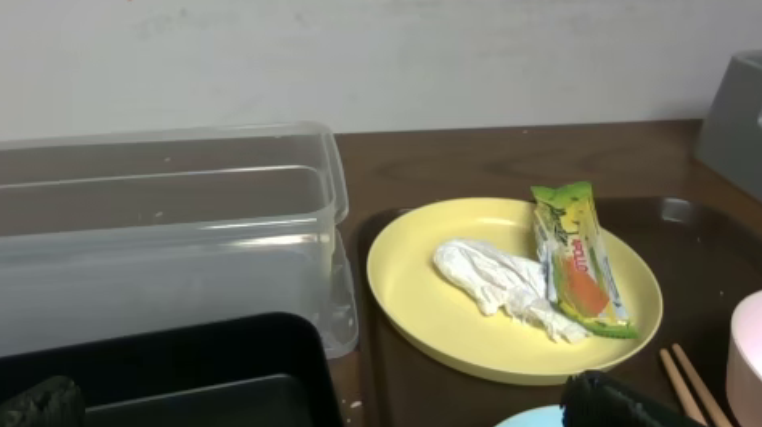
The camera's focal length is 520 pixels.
[request] Holding the gripper in place, does the green-and-orange snack wrapper located at column 582, row 294 have to shift left to align with it horizontally? Answer yes or no.
[reply] Yes
[request] Which lateral direction should the pale yellow plate located at column 500, row 350 be displaced in so that it is horizontally centred in the frame, the camera remaining stationary?
[reply] Left
